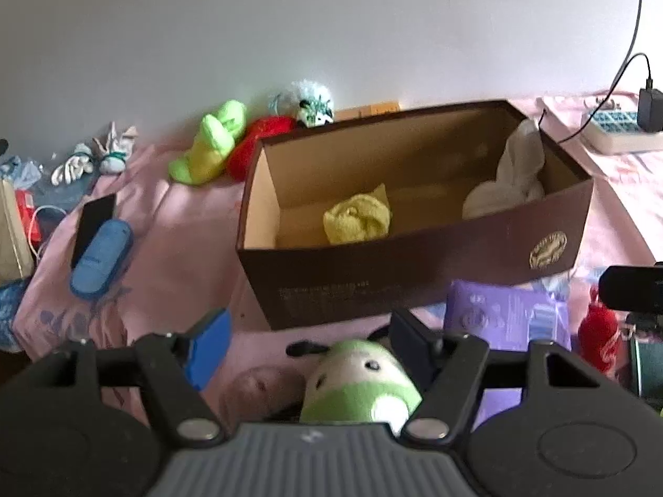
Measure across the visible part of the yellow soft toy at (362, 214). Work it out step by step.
True span ≈ 7.4 cm
Endpoints: (322, 225), (390, 208)
Apparent span = sqrt((390 - 322)^2 + (225 - 208)^2) = 70 px
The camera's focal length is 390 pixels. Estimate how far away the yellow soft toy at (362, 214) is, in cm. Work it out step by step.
Distance from the camera = focal length * true span / apparent span = 390 * 7.4 / 70 = 41.2 cm
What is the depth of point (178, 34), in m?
0.641
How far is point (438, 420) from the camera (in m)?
0.062
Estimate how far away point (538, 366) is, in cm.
7.5
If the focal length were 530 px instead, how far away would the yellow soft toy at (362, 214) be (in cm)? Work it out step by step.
Distance from the camera = focal length * true span / apparent span = 530 * 7.4 / 70 = 56.0 cm
